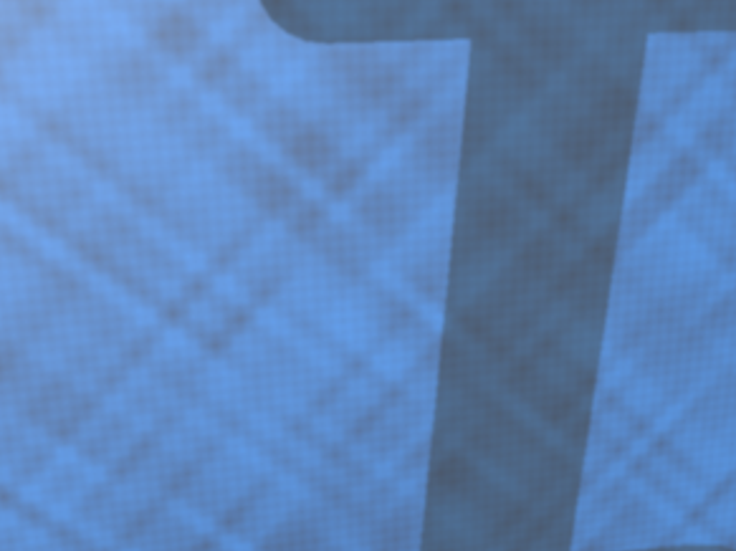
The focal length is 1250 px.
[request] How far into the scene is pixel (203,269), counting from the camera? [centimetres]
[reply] 12 cm
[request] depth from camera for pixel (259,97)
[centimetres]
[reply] 11 cm
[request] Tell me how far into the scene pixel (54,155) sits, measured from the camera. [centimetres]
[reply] 11 cm
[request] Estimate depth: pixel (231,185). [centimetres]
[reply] 11 cm
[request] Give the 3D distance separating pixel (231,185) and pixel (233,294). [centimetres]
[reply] 1 cm
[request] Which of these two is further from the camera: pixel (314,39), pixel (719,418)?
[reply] pixel (719,418)
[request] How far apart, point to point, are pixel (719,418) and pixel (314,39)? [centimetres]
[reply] 6 cm
